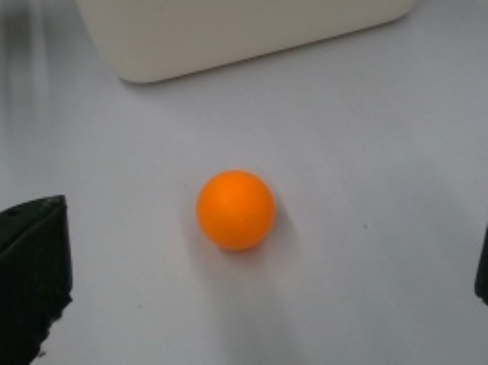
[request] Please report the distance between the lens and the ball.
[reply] 19.6 cm.
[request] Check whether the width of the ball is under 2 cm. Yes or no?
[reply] No.
